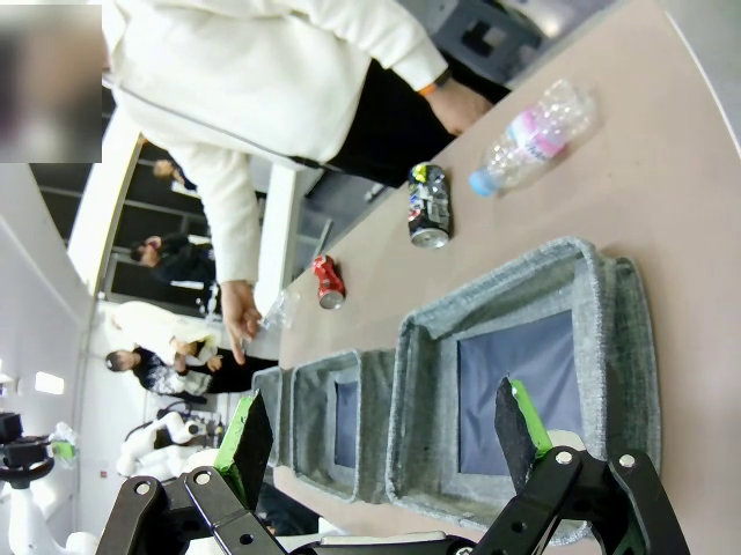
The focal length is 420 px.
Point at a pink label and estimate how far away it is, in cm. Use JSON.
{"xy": [538, 147], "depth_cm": 37.7}
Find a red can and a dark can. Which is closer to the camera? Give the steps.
Red can: pixel (330, 282), depth ≈ 87.0 cm
Dark can: pixel (428, 184), depth ≈ 57.0 cm
Compare the depths: 57.0 < 87.0
Closer to the camera: dark can
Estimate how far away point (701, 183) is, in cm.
25.2
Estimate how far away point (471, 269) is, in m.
0.51
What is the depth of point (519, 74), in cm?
140.0
